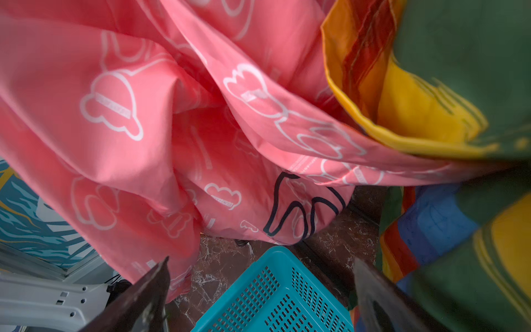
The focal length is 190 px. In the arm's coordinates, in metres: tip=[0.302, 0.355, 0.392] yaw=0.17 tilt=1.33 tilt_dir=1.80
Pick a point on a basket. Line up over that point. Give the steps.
Basket: at (277, 298)
Where the gripper would land: below the picture
Gap right in the picture ≈ -0.049 m
Gap up in the picture ≈ 0.092 m
Picture right, in the arm's axes = (cos(yaw), sin(yaw)) = (cos(0.17), sin(0.17)) = (0.986, 0.169)
Picture up, in the arm's axes = (-sin(yaw), cos(yaw)) = (-0.169, 0.986)
Move = gap right × picture right + gap up × picture up = -0.049 × (0.986, 0.169) + 0.092 × (-0.169, 0.986) = (-0.064, 0.082) m
New position = tip + move = (0.302, 0.355) + (-0.064, 0.082) = (0.238, 0.437) m
Length of the move = √((-0.064)² + 0.082²) = 0.104 m
Lined up before moving (within 0.02 m)? 0.104 ≥ 0.02, so no
